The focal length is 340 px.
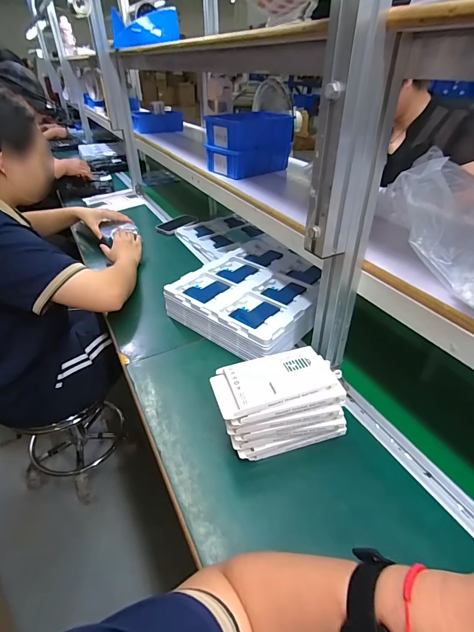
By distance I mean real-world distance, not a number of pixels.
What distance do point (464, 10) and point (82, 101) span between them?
2395 mm

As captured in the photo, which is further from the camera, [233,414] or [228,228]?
[228,228]

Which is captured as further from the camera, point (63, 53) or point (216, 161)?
point (63, 53)

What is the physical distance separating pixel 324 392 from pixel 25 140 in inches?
29.55

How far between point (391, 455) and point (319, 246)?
31.9 centimetres

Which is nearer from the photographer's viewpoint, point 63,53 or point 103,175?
point 103,175

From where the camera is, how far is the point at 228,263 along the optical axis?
817 mm

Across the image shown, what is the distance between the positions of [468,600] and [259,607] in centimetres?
15.7

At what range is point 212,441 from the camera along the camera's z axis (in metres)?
0.515

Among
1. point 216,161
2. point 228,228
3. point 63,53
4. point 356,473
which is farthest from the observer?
point 63,53

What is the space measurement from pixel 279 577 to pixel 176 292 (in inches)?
20.95

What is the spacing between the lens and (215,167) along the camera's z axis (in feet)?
2.758

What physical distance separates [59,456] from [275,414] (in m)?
1.117

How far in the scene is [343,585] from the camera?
24.3 centimetres

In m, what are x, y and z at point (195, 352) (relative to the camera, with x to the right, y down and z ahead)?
(-0.082, 0.071, 0.669)

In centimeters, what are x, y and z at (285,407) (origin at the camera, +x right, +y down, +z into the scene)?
(6.0, 11.4, 42.5)

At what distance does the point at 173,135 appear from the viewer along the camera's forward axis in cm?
132.0

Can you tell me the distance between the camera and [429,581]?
8.33 inches

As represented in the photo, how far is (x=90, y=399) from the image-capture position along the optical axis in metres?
0.961

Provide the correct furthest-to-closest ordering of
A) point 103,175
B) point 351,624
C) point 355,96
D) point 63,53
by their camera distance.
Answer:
point 63,53 → point 103,175 → point 355,96 → point 351,624

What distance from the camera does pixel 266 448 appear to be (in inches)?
18.88

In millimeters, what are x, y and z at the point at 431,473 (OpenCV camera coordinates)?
(268, 217, 470)

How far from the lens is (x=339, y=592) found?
241 mm
